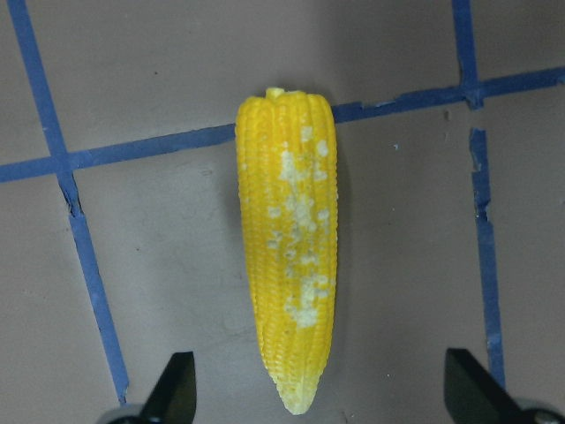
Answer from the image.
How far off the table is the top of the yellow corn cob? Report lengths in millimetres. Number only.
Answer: 48
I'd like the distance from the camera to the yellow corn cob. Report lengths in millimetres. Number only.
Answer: 189
